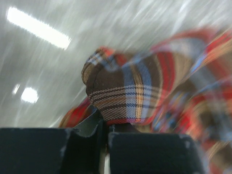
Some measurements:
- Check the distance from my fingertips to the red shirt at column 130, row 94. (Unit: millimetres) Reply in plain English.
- Straight-line range from the fingertips to the red shirt at column 130, row 94: 52 millimetres.
